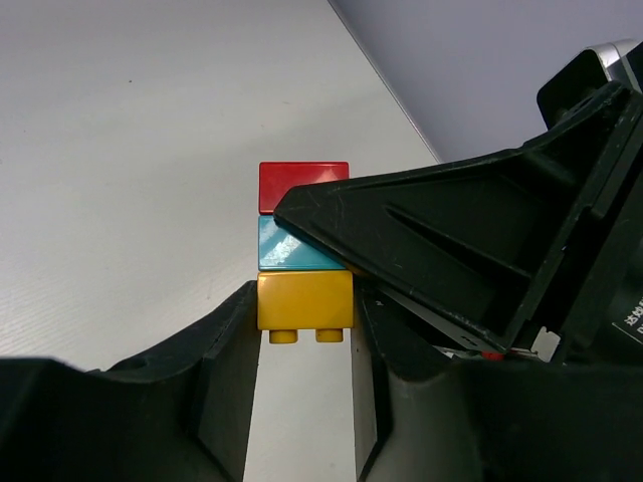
**Report the depth value at the surface at 208,101. (Unit: inches)**
roughly 17.4 in

**The surface at 203,32 or the surface at 60,243: which one is farther away from the camera?**
the surface at 203,32

**Need depth of the surface at 621,353 from the camera. (Unit: inches)**
roughly 5.1 in

**Which one is less deep in the scene, the surface at 179,75 or the surface at 127,295?**
the surface at 127,295

**Please estimate how far the surface at 179,75 lies from the surface at 203,32. (Unit: inches)**
roughly 3.1 in

**In this image, is the surface at 179,133 over 10 in away from the camera?**
yes

